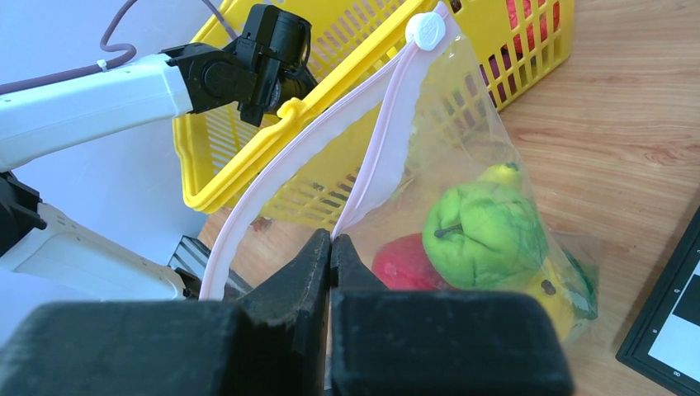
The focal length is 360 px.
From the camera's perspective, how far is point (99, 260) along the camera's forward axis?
0.39m

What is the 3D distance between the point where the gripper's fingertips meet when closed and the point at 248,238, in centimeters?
54.7

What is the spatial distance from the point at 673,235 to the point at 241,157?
39.1 centimetres

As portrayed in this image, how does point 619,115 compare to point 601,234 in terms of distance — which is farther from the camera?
point 619,115

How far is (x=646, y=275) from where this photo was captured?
31.4cm

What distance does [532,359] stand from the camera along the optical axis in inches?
1.17

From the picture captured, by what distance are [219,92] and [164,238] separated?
523 millimetres

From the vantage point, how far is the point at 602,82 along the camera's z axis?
1.298 feet

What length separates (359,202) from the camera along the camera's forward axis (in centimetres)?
14.6

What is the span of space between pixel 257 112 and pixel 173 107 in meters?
0.10

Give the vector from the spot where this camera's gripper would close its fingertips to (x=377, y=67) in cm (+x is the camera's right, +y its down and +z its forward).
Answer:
(3.2, -12.7, 14.9)

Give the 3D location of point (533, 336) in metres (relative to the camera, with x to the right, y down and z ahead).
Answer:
(0.017, 0.012, 0.031)

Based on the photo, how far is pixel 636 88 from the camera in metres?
0.37

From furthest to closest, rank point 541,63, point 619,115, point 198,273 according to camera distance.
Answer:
point 198,273 → point 541,63 → point 619,115

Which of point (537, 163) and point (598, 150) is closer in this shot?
point (598, 150)

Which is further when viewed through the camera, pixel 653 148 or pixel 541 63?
pixel 541 63

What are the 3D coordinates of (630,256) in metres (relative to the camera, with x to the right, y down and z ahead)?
(0.264, 0.057, 0.325)

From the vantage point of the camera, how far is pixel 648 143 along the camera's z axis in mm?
349

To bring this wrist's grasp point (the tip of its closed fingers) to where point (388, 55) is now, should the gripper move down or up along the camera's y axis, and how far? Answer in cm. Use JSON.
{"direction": "up", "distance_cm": 13.4}

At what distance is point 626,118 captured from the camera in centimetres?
36.8

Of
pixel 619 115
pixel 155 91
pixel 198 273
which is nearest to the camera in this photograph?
pixel 155 91

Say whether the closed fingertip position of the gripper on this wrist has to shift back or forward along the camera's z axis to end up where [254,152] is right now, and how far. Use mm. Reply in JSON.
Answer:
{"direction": "forward", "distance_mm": 160}

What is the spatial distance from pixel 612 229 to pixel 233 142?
17.71 inches

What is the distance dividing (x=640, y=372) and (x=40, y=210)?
0.56m

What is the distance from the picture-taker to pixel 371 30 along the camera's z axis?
22.80 inches

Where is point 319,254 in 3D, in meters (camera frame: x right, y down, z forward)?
(-0.009, 0.019, 0.113)

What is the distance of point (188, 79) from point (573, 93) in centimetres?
42.7
